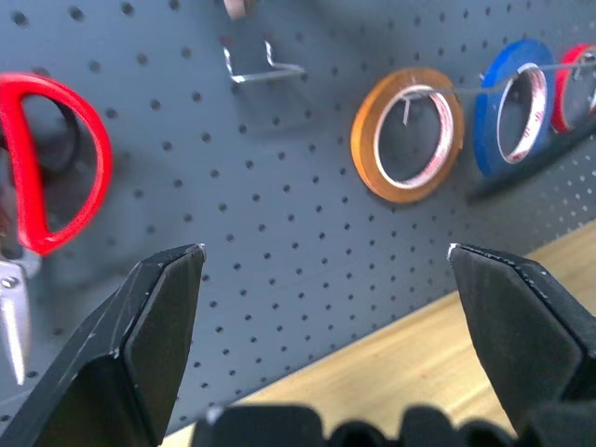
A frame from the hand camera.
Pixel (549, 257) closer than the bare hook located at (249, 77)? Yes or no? no
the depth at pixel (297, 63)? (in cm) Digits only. 24.0
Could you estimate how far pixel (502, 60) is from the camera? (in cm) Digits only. 30.3
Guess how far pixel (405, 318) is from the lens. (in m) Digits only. 0.384
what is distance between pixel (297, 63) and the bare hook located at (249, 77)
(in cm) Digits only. 3.5
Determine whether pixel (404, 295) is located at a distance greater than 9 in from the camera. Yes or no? yes
